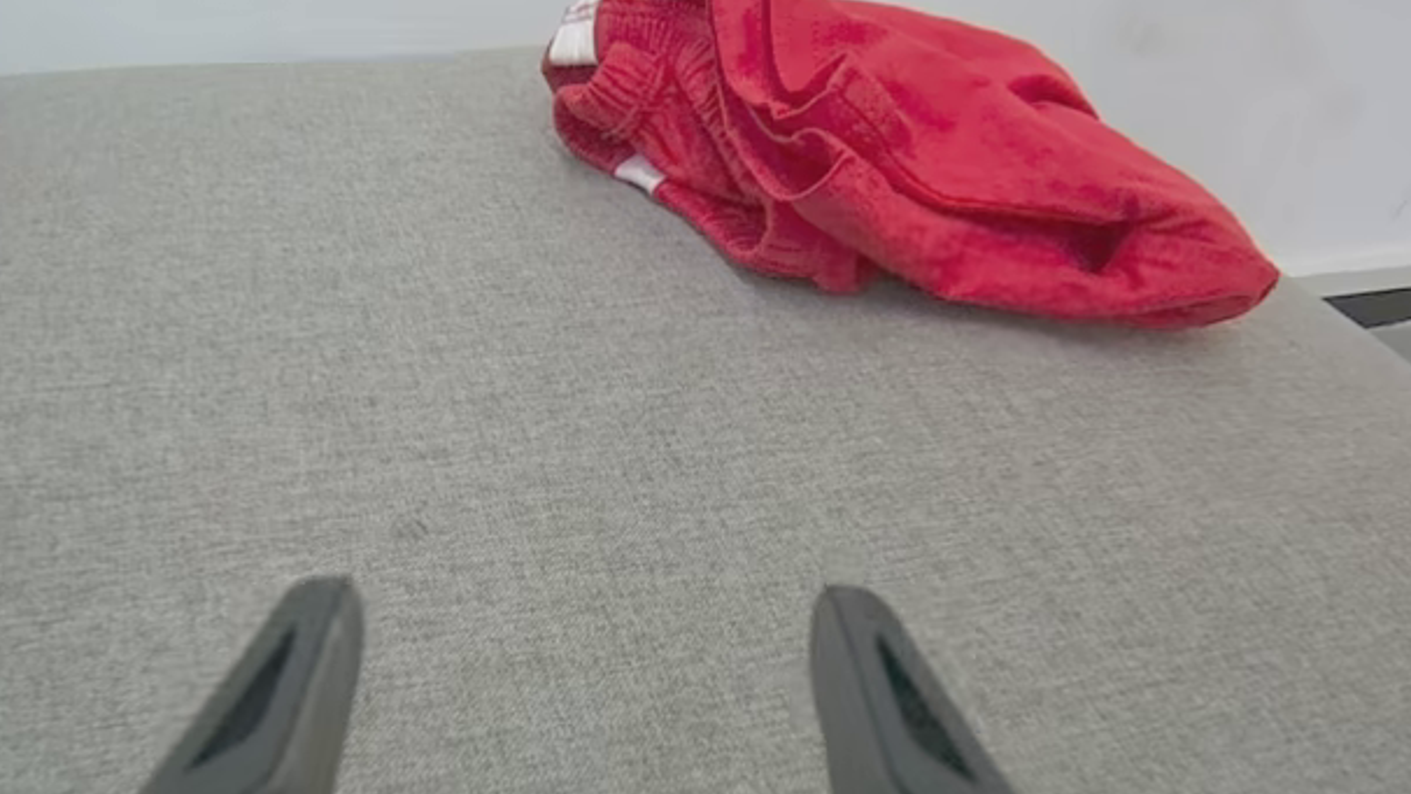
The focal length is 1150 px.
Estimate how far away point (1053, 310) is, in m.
0.279
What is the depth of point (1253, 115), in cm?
83.0
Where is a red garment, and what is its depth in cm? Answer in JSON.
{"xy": [867, 136], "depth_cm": 26.4}
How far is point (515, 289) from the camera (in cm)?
27.4
